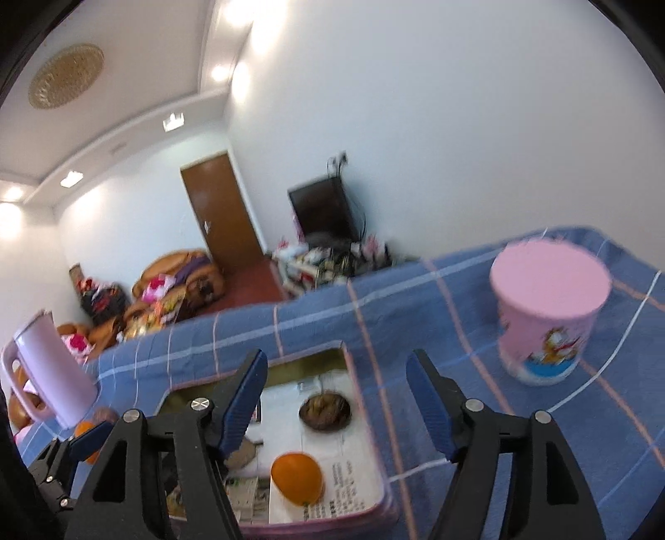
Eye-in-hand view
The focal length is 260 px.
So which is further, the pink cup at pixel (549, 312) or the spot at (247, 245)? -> The spot at (247, 245).
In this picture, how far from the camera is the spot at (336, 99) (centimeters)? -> Approximately 123.5 cm.
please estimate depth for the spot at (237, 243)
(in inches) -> Approximately 164.5 in.
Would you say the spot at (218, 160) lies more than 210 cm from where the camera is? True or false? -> True.
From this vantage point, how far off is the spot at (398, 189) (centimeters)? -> Approximately 121.6 cm.
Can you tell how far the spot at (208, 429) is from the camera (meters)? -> Approximately 0.063 m.
